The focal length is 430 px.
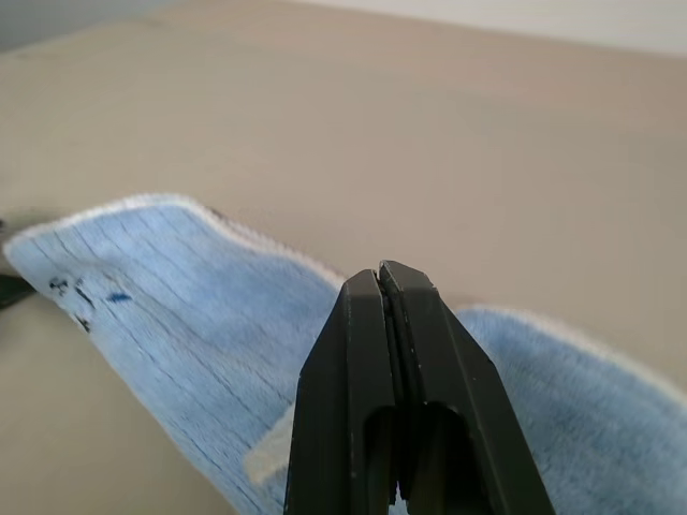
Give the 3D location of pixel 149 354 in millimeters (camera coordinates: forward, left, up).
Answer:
(157, 70, -36)

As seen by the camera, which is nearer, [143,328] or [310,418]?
[310,418]

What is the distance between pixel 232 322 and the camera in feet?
0.52

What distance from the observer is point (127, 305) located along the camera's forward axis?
17.3 cm

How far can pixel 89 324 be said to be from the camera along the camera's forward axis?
0.17m

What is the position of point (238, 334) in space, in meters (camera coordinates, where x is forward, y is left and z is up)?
(0.155, 0.036, -0.028)

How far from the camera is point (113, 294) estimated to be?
0.18 m

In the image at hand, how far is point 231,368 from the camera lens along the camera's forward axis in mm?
145

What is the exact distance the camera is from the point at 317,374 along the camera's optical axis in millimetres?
65

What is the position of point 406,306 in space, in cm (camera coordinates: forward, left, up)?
(7.3, -1.2, -0.8)

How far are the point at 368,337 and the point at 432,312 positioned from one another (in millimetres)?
12

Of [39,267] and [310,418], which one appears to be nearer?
[310,418]

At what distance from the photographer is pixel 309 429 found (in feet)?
0.19

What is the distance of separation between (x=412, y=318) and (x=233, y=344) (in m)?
0.10

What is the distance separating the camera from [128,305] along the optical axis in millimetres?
173

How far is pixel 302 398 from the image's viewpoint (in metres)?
0.06

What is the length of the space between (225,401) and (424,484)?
90mm

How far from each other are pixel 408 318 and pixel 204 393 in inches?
3.78

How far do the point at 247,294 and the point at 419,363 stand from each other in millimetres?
113
